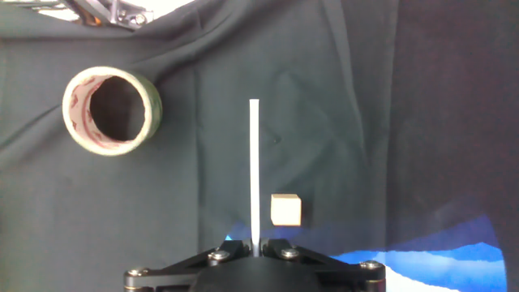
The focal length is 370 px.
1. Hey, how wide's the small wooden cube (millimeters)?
34
